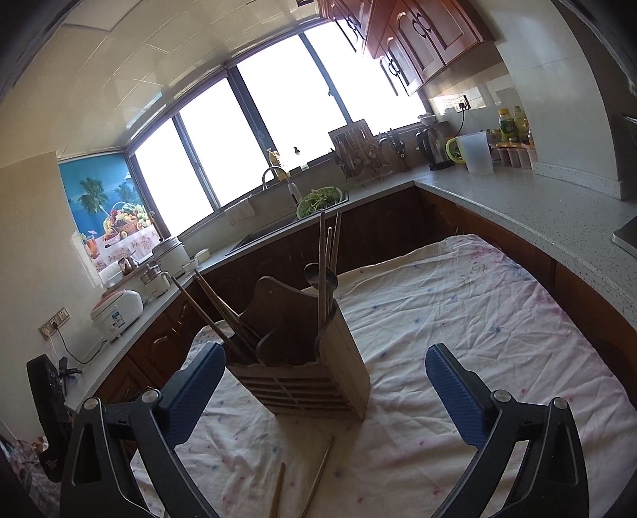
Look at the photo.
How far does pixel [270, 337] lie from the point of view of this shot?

The estimated depth of pixel [270, 337] from the camera is 25.5 centimeters.

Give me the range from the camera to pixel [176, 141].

Along the camera's viewing axis, pixel [176, 141] is 171.8 centimeters out.

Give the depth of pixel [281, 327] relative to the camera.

The camera is separated from pixel [281, 327] by 27.1 centimeters.

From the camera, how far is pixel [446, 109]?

In camera coordinates, pixel [446, 109] has a depth of 127.1 centimeters.

